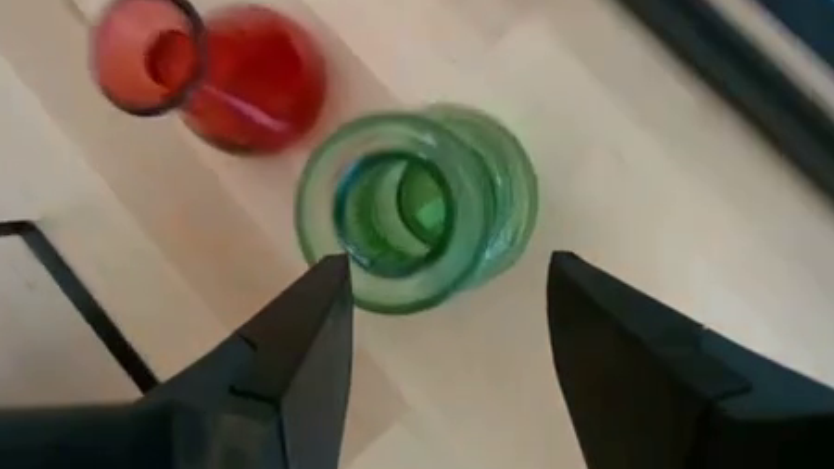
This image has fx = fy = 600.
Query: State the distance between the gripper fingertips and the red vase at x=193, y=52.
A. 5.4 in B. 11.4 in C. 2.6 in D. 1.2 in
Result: A. 5.4 in
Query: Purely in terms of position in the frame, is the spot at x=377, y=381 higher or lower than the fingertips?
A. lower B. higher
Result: A. lower
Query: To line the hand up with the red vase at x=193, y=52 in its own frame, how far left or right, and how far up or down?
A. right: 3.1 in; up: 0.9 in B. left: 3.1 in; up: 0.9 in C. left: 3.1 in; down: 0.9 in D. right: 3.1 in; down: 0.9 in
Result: B. left: 3.1 in; up: 0.9 in
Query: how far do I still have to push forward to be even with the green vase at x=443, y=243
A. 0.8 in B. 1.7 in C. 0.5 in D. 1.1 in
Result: B. 1.7 in
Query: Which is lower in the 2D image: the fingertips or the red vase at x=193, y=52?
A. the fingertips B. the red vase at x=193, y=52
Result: A. the fingertips
